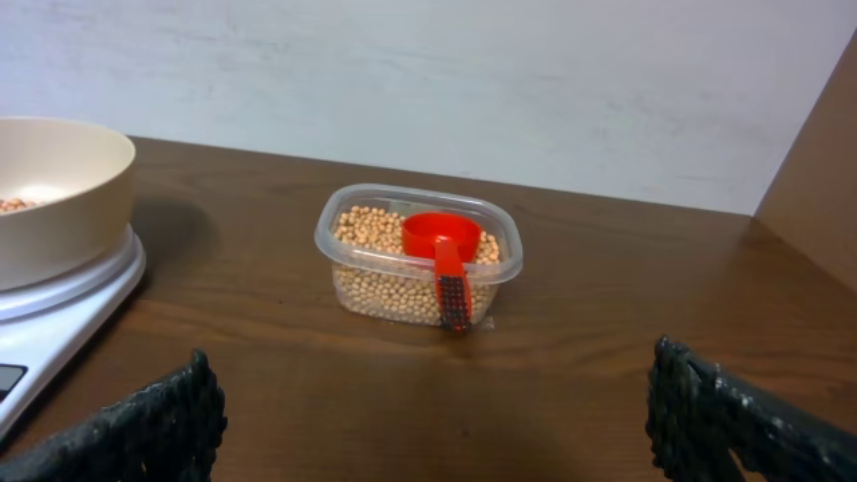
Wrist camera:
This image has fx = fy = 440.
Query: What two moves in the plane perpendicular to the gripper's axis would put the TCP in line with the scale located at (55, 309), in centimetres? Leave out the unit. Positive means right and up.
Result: (-24.3, -8.8)
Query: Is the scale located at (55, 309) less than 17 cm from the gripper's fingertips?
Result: No
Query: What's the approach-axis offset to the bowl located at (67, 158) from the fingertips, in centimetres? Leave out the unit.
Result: 26.7
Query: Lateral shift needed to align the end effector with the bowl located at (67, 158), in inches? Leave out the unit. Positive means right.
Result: -11.3
